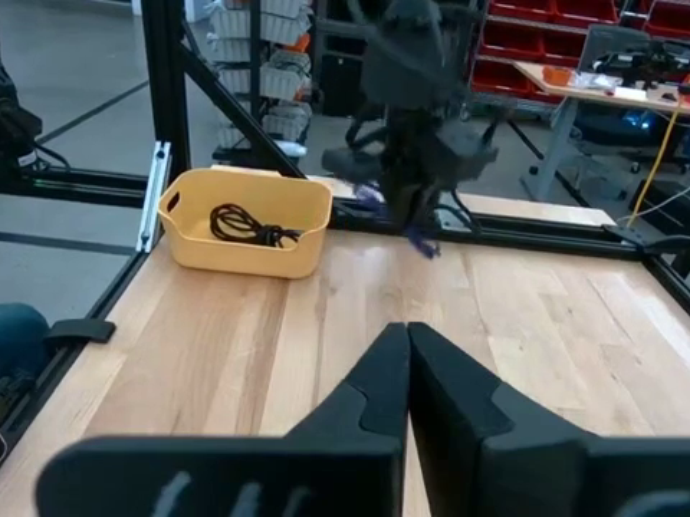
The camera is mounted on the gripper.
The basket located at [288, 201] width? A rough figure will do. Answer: 20 centimeters
